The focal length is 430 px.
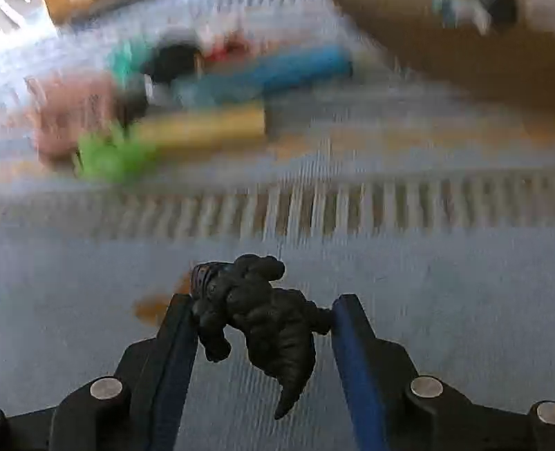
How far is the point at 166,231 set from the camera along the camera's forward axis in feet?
0.638

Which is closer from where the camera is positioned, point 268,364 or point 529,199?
point 268,364

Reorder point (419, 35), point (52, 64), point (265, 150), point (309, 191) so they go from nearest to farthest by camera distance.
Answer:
point (419, 35) → point (309, 191) → point (265, 150) → point (52, 64)

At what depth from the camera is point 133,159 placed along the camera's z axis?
217 millimetres

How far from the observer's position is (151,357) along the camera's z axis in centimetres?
9.3

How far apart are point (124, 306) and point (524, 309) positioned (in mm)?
162

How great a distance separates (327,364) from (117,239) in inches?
4.56

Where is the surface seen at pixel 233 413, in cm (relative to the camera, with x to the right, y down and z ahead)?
(-1.5, 6.5, 13.7)

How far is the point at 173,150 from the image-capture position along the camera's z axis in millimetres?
228

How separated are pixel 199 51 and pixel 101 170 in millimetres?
88

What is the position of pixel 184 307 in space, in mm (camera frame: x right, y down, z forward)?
(-25, 23, 114)

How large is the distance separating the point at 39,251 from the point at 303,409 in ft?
0.509

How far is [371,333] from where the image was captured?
0.101 meters

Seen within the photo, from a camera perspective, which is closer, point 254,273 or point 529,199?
point 254,273

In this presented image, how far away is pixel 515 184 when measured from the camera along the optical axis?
0.587 feet

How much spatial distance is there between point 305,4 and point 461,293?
0.952 feet

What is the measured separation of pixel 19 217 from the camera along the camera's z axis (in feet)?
0.716

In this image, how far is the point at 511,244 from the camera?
16.0cm

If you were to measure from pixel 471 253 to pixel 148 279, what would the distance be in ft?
0.446

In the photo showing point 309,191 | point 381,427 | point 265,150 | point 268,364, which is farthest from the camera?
point 265,150

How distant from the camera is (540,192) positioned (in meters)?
0.173

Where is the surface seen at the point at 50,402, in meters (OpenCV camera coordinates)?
(-0.091, 0.074, 0.145)

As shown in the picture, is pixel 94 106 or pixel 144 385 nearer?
pixel 144 385
